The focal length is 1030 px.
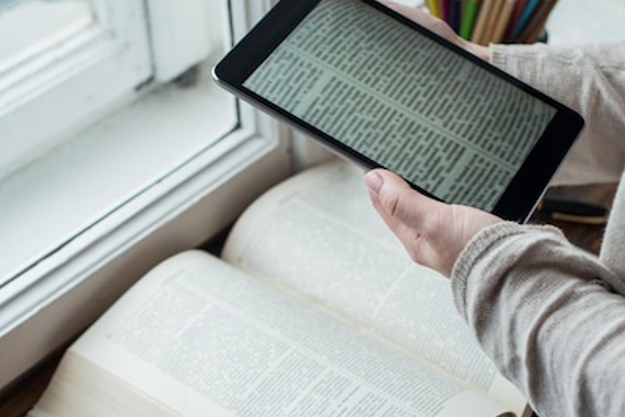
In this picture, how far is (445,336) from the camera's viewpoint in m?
0.84

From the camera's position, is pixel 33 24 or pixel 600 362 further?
pixel 33 24

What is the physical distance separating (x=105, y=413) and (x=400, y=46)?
0.36 meters

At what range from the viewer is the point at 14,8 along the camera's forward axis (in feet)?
2.93

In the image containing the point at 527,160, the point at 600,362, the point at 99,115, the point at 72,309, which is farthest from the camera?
the point at 99,115

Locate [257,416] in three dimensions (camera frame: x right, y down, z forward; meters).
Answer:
(-0.04, 0.15, 0.76)

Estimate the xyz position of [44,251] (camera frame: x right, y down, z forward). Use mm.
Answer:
(-227, 37, 870)

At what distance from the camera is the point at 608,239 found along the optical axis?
0.59m

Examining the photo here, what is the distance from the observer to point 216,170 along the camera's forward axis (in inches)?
37.7

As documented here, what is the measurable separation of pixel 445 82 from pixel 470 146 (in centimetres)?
5

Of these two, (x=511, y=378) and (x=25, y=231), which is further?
(x=25, y=231)

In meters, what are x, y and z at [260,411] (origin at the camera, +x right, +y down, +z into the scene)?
(-0.04, 0.15, 0.76)

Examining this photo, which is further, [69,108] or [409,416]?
[69,108]

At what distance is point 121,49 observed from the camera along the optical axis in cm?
100

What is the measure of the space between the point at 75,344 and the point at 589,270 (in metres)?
0.44

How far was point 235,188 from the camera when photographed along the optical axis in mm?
969

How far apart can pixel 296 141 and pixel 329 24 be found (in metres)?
0.26

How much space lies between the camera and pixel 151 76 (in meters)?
1.05

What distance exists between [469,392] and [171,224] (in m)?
0.31

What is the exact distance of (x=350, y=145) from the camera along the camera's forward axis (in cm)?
72

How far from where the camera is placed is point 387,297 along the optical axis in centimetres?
87

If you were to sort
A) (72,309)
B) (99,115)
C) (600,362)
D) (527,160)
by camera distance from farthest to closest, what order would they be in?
(99,115) → (72,309) → (527,160) → (600,362)

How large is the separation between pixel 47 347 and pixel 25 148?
20 cm
